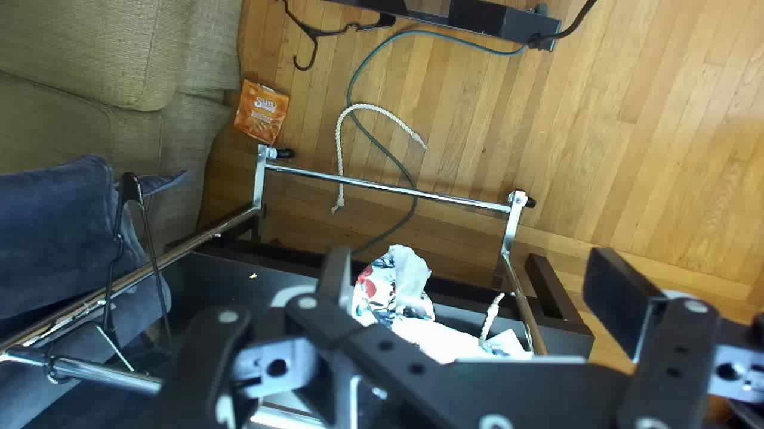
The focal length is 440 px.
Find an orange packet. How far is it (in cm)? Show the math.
Pixel: (261, 112)
Endpoints: (249, 136), (268, 87)
Span in pixels = sqrt((268 - 249)**2 + (136 - 87)**2) = 53 px
Actual span ~ 15.4 cm
Distance from the camera = focal length * actual span / span in pixels = 440 * 15.4 / 53 = 127.8 cm
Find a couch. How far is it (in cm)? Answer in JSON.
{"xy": [89, 53], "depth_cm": 83.9}
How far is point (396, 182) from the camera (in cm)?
128.6
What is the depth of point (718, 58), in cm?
111.4
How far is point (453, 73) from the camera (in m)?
1.196
